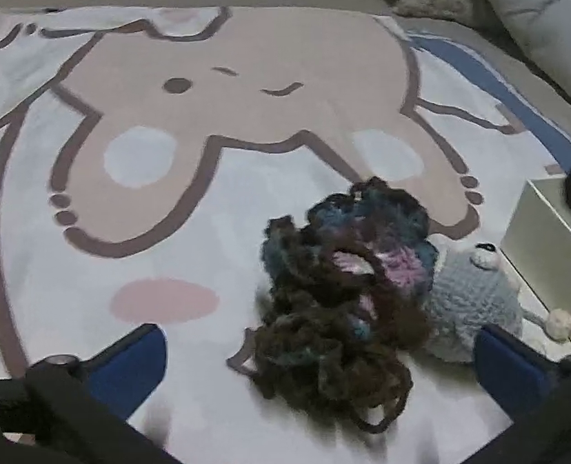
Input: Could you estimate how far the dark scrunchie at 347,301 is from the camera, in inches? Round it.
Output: 7 inches
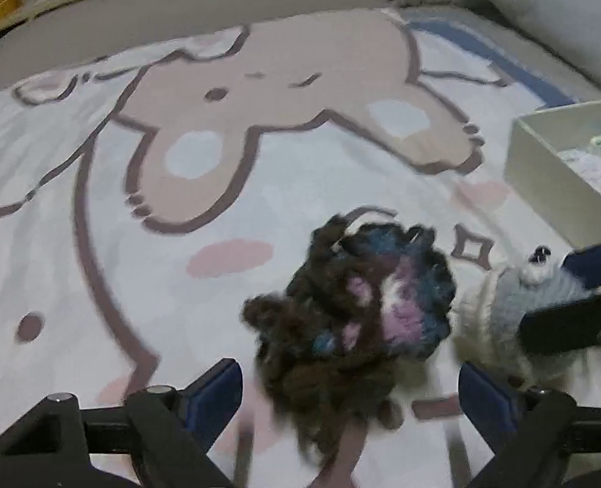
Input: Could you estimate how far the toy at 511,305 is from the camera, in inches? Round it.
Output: 6 inches
